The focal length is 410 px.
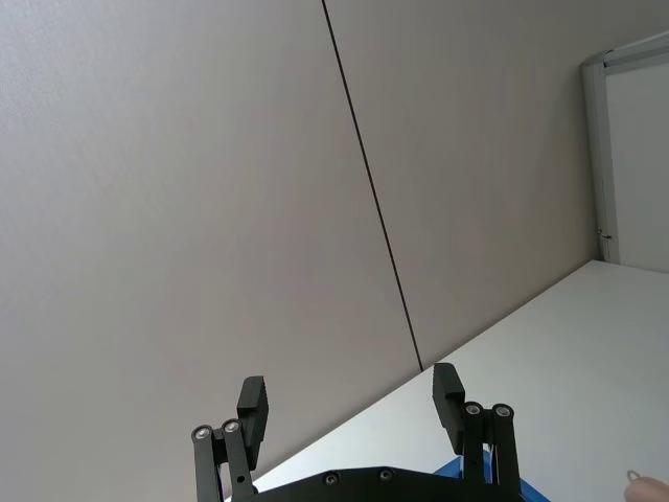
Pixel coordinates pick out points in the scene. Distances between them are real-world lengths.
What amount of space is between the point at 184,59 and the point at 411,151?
29.9 cm

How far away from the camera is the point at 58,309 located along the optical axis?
0.394 metres

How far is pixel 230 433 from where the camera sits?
15.7 centimetres

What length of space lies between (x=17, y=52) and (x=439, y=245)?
1.720 ft

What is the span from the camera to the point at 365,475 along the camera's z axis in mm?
127

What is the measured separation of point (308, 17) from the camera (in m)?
0.469

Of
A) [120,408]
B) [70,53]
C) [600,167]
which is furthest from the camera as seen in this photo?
[600,167]

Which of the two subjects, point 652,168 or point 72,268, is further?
point 652,168

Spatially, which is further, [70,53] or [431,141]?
[431,141]

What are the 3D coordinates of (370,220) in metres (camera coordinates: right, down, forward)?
(0.045, -0.033, 0.546)

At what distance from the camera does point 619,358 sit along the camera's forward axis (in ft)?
1.740

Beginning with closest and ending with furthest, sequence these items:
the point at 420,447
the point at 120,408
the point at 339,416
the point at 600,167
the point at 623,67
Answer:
the point at 120,408 → the point at 420,447 → the point at 339,416 → the point at 623,67 → the point at 600,167

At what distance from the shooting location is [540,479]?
408 mm

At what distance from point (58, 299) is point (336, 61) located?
1.294 feet

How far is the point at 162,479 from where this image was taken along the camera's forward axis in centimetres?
46.3

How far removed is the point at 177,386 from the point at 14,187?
25.4cm

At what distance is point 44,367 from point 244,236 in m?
0.232

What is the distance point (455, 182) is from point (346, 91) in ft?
0.692

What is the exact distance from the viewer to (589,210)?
0.754 meters

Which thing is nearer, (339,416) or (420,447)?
(420,447)

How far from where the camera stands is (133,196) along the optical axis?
1.349ft

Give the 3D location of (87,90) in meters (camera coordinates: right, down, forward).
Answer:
(-0.232, -0.144, 0.380)

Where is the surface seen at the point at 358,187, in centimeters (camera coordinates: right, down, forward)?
(2.8, -7.3, 53.0)
